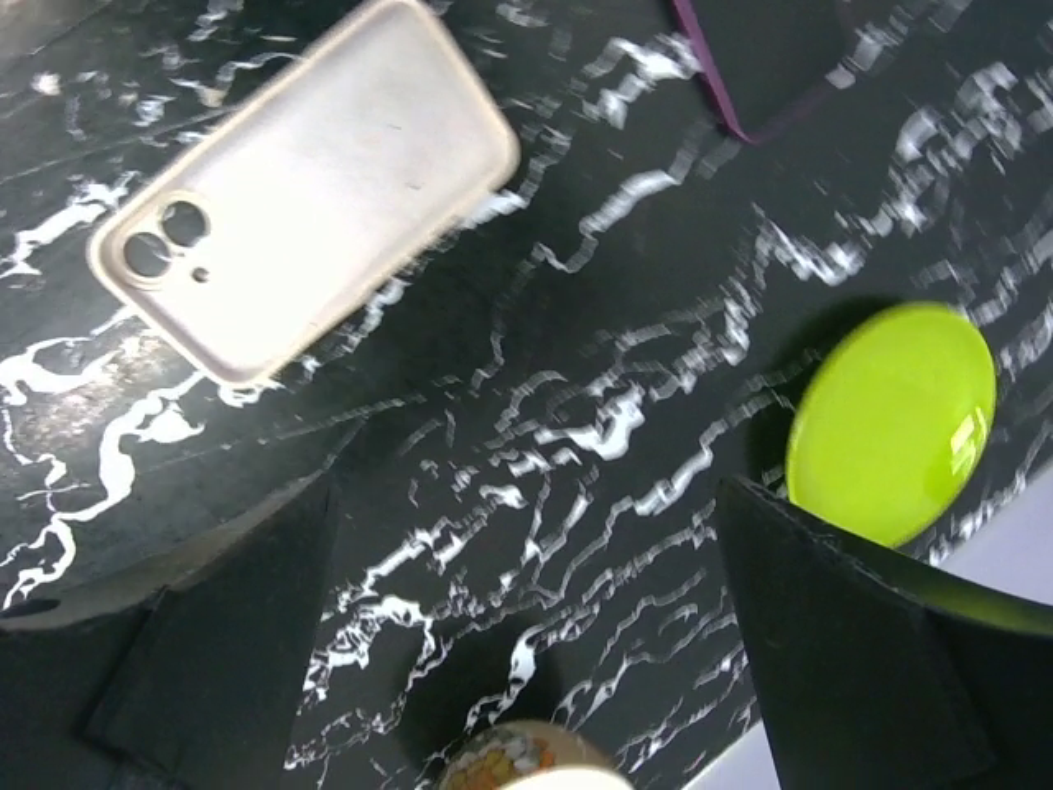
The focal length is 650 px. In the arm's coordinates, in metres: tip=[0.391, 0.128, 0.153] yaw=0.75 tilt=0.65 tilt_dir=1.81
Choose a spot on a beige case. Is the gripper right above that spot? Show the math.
Beige case: at (356, 157)
Spot straight below the gripper: (413, 349)
Gap right in the picture ≈ -0.018 m
Gap up in the picture ≈ 0.078 m
Picture right, in the arm's axes = (cos(yaw), sin(yaw)) = (cos(0.75), sin(0.75)) = (0.732, 0.682)
Picture up, in the arm's axes = (-sin(yaw), cos(yaw)) = (-0.682, 0.732)
Move = gap right × picture right + gap up × picture up = -0.018 × (0.732, 0.682) + 0.078 × (-0.682, 0.732) = (-0.066, 0.045) m
New position = tip + move = (0.391, 0.128) + (-0.066, 0.045) = (0.325, 0.173) m
Length of the move = √((-0.066)² + 0.045²) = 0.080 m
Lined up (within 0.02 m)? 0.080 ≥ 0.02, so no
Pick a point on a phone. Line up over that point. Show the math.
Phone: at (765, 53)
Spot straight below the gripper: (413, 349)
Gap right in the picture ≈ 0.166 m
Gap up in the picture ≈ 0.123 m
Picture right, in the arm's axes = (cos(yaw), sin(yaw)) = (cos(0.75), sin(0.75)) = (0.732, 0.682)
Picture up, in the arm's axes = (-sin(yaw), cos(yaw)) = (-0.682, 0.732)
Move = gap right × picture right + gap up × picture up = 0.166 × (0.732, 0.682) + 0.123 × (-0.682, 0.732) = (0.038, 0.203) m
New position = tip + move = (0.391, 0.128) + (0.038, 0.203) = (0.429, 0.331) m
Length of the move = √(0.038² + 0.203²) = 0.207 m
Lined up already (within 0.02 m)? 0.207 ≥ 0.02, so no
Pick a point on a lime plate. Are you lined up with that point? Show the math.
Lime plate: at (890, 432)
Spot straight below the gripper: (413, 349)
Gap right in the picture ≈ 0.279 m
Gap up in the picture ≈ -0.075 m
Picture right, in the arm's axes = (cos(yaw), sin(yaw)) = (cos(0.75), sin(0.75)) = (0.732, 0.682)
Picture up, in the arm's axes = (-sin(yaw), cos(yaw)) = (-0.682, 0.732)
Move = gap right × picture right + gap up × picture up = 0.279 × (0.732, 0.682) + (-0.075) × (-0.682, 0.732) = (0.255, 0.135) m
New position = tip + move = (0.391, 0.128) + (0.255, 0.135) = (0.646, 0.263) m
Length of the move = √(0.255² + 0.135²) = 0.289 m
Lined up (within 0.02 m)? 0.289 ≥ 0.02, so no
